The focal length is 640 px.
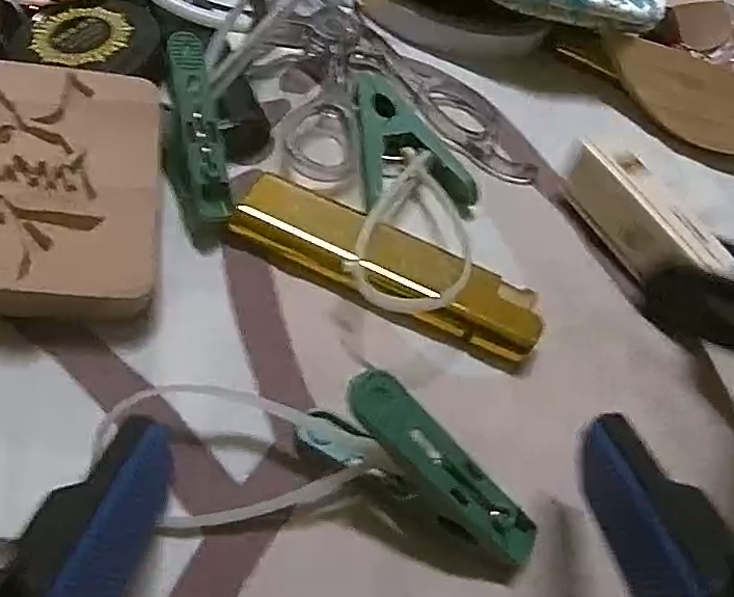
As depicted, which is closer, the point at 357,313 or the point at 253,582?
the point at 253,582

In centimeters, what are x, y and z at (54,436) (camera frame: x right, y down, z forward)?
(-6.5, 3.0, 12.0)

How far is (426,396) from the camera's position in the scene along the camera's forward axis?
14.2 cm

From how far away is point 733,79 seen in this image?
0.197 meters

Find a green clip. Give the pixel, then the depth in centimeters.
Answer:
[429,480], 11.6 centimeters

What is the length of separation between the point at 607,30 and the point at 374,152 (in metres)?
0.106

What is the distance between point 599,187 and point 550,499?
88 mm

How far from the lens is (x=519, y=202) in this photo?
0.181 metres

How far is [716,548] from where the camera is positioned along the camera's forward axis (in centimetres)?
7.3

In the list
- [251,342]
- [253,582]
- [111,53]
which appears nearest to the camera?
[253,582]

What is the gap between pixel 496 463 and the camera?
13.7 cm

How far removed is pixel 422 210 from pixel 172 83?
0.074m

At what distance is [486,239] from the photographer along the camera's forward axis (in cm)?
17.1

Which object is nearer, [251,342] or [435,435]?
[435,435]

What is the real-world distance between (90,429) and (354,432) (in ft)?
0.181

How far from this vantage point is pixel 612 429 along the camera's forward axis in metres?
0.105

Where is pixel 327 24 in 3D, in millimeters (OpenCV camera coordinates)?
(-12, -85, 187)

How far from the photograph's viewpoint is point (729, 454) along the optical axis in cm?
14.7
